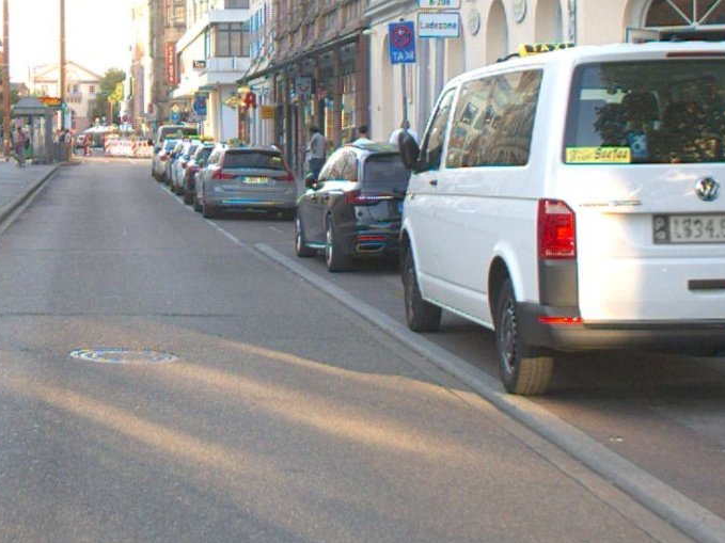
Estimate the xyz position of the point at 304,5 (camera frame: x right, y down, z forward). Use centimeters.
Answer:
(-192, -860, 5849)

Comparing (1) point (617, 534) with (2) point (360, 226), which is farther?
(2) point (360, 226)

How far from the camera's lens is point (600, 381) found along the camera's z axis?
10.5 meters

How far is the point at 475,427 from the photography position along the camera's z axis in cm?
917

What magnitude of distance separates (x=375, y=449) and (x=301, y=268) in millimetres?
11428

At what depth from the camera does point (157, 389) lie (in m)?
10.1

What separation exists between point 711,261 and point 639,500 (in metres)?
2.60

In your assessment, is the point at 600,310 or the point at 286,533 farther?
the point at 600,310

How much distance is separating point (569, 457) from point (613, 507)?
104cm

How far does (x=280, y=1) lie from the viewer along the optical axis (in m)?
67.0

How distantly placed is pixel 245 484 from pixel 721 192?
356cm

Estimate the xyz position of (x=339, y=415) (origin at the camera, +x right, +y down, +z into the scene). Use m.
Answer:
(-0.13, 0.73, 9.32)

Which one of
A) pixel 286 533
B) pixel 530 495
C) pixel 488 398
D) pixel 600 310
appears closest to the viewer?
pixel 286 533

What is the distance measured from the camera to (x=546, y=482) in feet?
25.4

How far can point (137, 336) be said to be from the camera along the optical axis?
12.8 metres

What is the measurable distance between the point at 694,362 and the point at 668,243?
2.07 meters

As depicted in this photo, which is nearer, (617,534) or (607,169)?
(617,534)

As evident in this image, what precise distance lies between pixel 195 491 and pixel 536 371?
11.1 ft

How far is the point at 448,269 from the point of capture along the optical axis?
12518 mm

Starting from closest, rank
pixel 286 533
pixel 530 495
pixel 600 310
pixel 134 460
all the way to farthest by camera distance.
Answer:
pixel 286 533, pixel 530 495, pixel 134 460, pixel 600 310

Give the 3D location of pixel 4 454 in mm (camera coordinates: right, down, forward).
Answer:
(-1667, 825, 8011)

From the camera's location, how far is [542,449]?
8.43 m

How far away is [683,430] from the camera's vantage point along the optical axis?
9204mm
